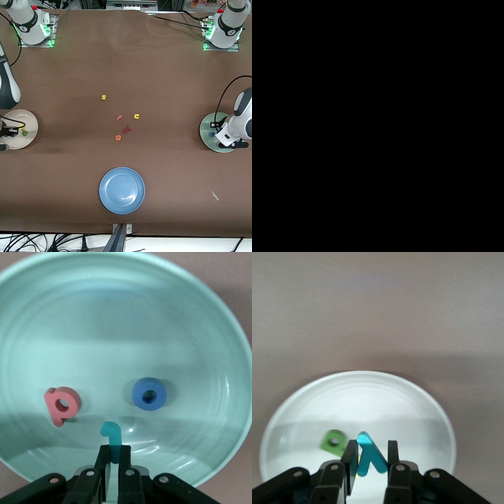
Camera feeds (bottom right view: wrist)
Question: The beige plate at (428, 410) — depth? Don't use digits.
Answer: two hundred twelve millimetres

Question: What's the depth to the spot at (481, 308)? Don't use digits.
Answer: two hundred nine millimetres

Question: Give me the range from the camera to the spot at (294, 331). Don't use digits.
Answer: two hundred two millimetres

